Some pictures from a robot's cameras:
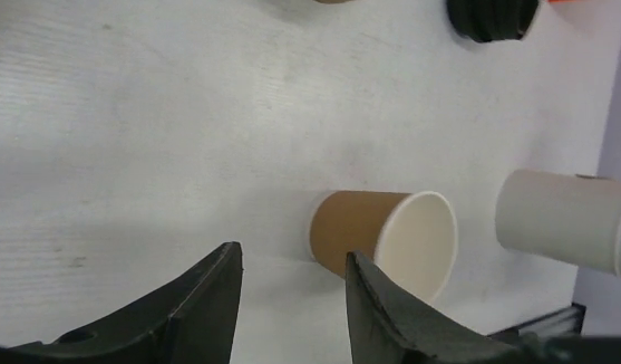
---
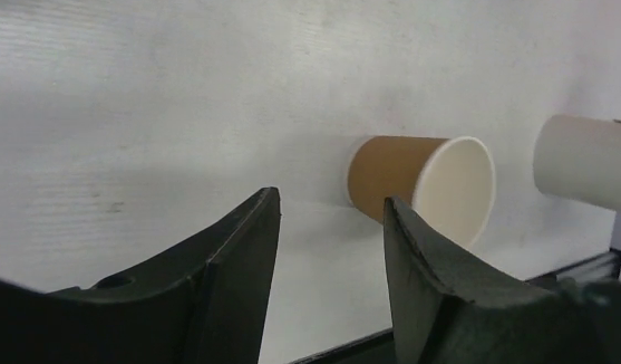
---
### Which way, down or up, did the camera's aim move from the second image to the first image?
up

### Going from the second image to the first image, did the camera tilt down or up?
up

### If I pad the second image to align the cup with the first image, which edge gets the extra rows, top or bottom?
top

